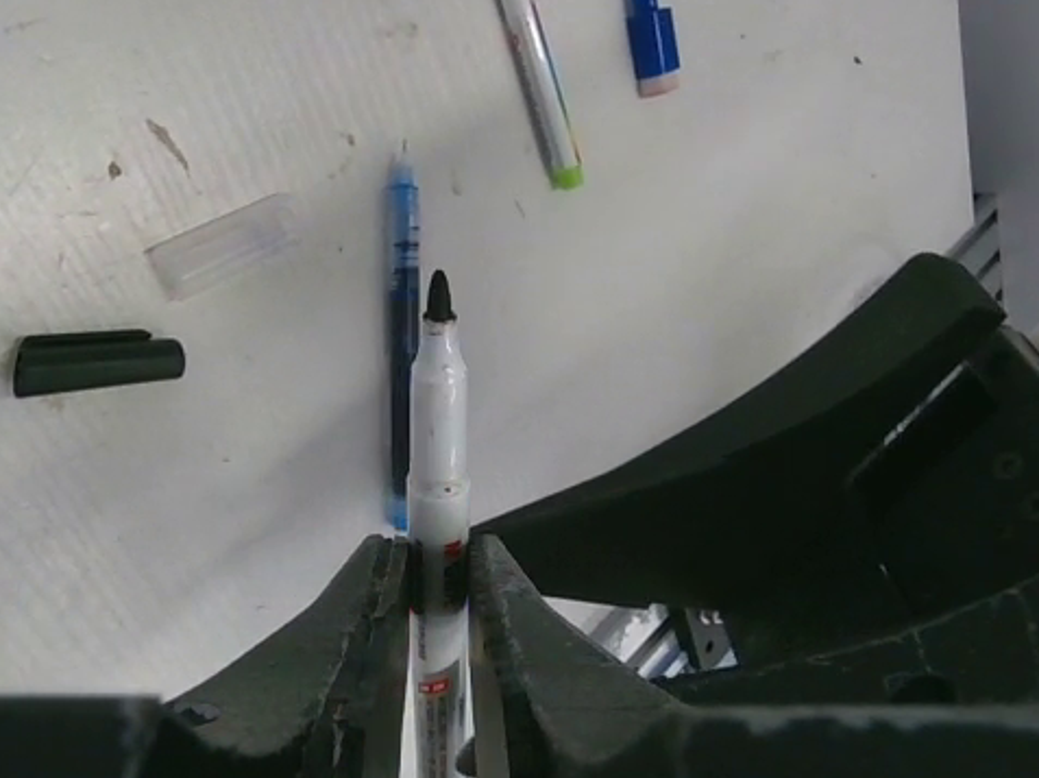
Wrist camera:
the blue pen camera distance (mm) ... 264
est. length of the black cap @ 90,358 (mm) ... 41
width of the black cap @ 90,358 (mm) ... 13
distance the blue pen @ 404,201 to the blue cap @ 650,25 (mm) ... 132
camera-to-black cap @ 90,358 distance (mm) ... 209
